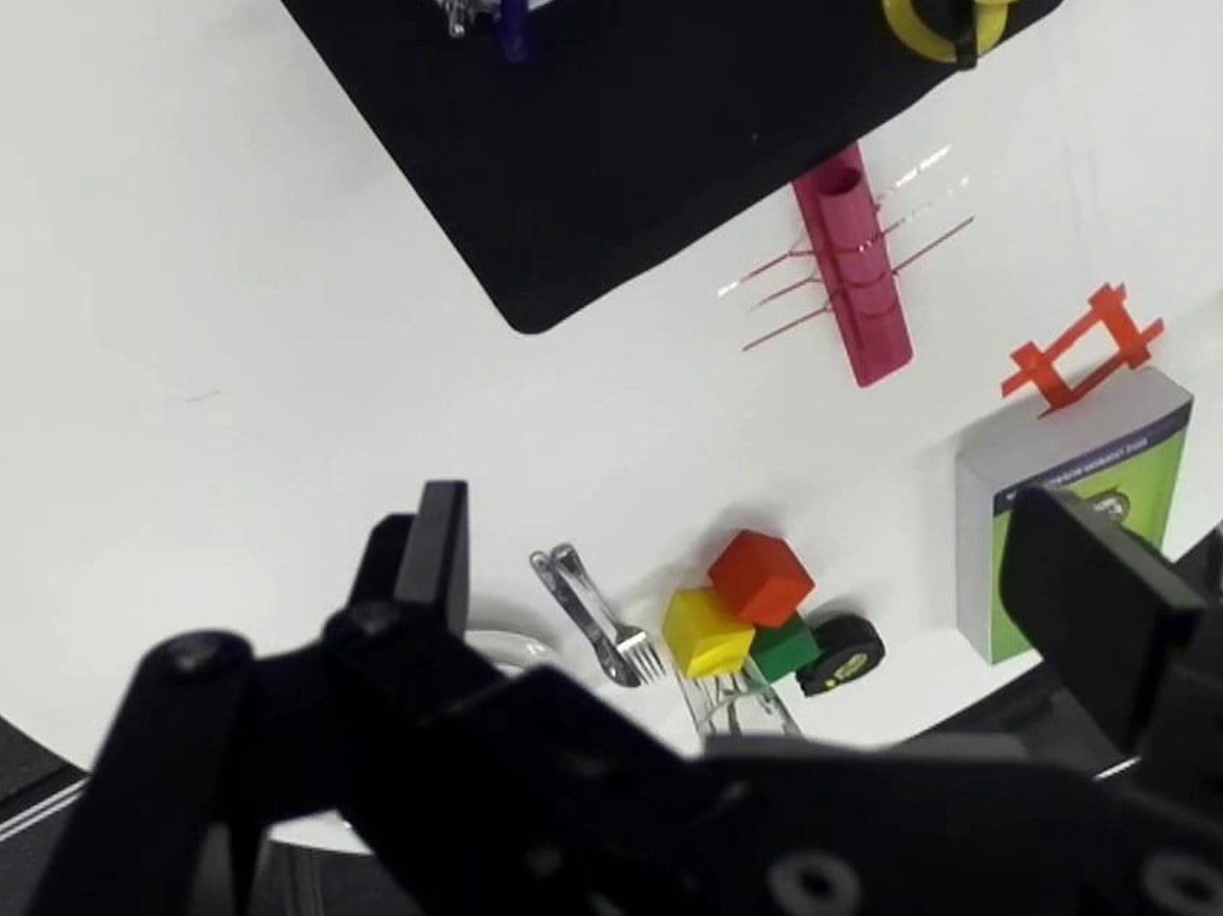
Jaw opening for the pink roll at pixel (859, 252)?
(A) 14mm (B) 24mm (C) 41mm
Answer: C
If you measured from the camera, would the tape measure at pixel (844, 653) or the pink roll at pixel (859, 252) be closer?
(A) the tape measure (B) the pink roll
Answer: B
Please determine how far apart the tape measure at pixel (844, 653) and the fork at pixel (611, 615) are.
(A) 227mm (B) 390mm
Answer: A
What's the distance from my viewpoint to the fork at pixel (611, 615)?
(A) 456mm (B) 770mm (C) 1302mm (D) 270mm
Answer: B
